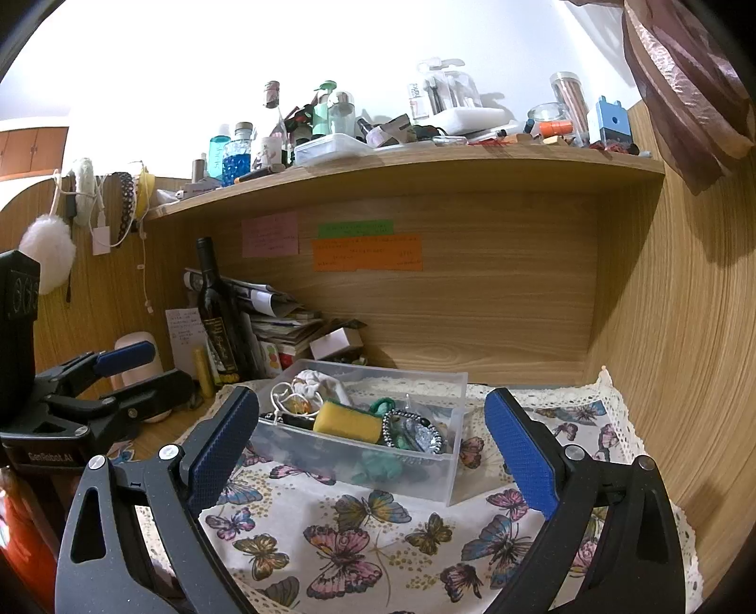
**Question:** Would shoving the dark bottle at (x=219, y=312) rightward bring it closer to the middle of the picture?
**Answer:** yes

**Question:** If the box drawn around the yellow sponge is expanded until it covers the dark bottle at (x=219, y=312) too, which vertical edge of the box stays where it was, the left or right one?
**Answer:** right

